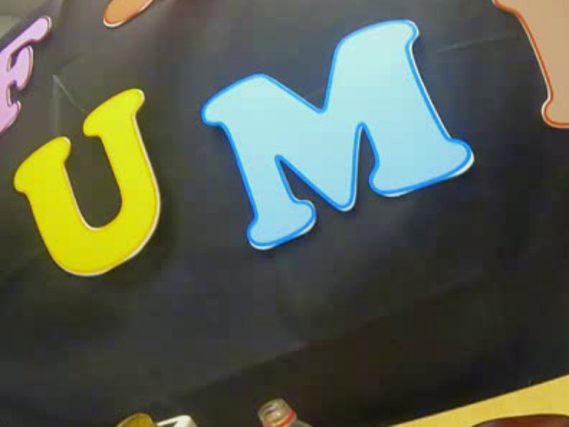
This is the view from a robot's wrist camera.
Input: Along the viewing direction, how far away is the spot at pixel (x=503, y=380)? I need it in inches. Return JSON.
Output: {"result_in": 25.1}
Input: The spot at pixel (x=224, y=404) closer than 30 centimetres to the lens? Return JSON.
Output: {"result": false}
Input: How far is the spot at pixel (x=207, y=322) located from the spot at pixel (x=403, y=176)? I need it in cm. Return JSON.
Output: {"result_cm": 42.2}
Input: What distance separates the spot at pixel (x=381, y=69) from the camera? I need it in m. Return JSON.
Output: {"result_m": 0.685}
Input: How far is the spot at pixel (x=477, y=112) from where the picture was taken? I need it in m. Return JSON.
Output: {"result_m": 0.644}
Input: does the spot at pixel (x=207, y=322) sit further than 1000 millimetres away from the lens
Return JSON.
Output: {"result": false}
